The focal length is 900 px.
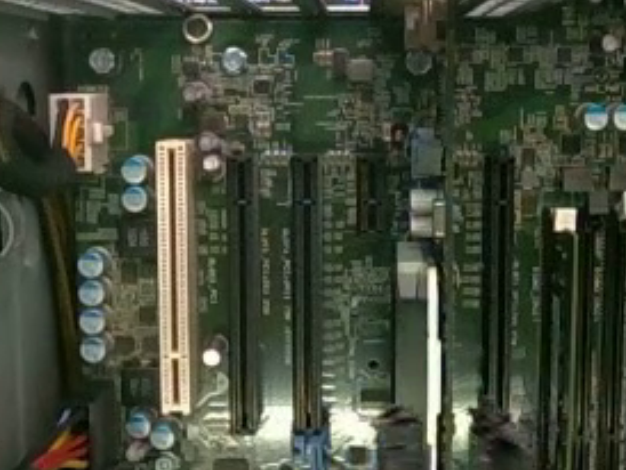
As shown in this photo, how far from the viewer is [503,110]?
0.282 meters

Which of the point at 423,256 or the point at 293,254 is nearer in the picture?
the point at 423,256

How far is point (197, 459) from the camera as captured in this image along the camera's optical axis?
1.001 feet

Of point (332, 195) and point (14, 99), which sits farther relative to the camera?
point (332, 195)

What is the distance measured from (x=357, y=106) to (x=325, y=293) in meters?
0.061

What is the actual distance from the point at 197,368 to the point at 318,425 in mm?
43

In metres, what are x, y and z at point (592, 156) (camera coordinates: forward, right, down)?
(0.282, 0.090, -0.025)

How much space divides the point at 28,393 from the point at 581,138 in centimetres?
18.8

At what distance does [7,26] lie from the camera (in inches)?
10.19

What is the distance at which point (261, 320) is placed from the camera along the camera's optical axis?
11.68 inches

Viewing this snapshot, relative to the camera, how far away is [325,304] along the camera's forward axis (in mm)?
295

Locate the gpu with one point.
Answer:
(435, 366)

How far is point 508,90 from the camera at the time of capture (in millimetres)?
281

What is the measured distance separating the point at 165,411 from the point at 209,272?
0.045m

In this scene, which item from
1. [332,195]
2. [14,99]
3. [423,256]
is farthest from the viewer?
[332,195]

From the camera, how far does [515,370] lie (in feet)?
0.963

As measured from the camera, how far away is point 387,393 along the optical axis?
0.981 feet

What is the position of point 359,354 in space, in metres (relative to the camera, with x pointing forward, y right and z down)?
(0.297, 0.016, 0.039)
